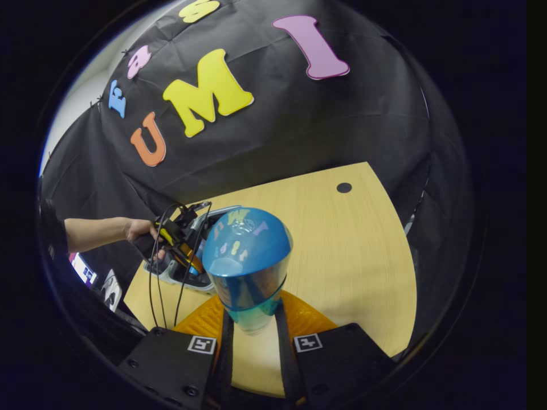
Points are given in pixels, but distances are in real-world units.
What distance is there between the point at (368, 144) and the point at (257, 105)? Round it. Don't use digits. forty-eight centimetres
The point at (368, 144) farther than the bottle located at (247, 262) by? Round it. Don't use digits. sixty-two centimetres
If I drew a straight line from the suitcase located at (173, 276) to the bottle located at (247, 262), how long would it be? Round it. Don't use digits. fifty-seven centimetres
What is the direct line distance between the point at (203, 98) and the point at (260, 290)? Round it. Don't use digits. eighty-two centimetres
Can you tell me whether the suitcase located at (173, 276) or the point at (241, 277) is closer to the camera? the point at (241, 277)
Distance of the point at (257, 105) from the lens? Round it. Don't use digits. sixty-four centimetres
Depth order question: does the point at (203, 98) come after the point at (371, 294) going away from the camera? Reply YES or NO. YES
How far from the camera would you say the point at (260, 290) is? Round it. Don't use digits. seven centimetres
